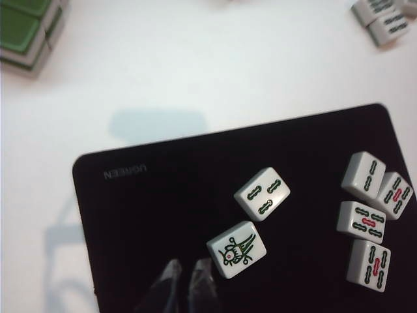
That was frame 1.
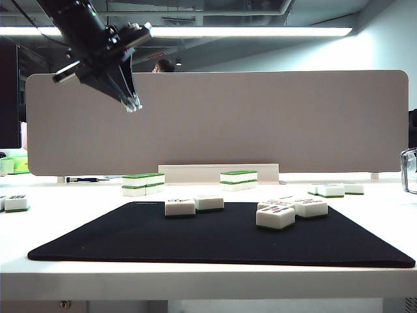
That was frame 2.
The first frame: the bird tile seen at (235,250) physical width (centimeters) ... 4.5
